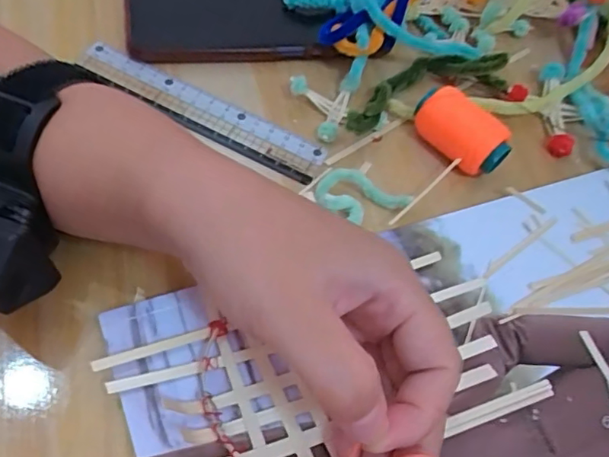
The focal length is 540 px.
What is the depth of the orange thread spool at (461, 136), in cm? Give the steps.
Edges: (422, 99), (501, 162)
True span ≈ 5.6 cm
Span in pixels = √((501 - 422)² + (162 - 99)²) = 101 px
Depth = focal length · true span / span in pixels = 540 · 5.6 / 101 = 29.9 cm
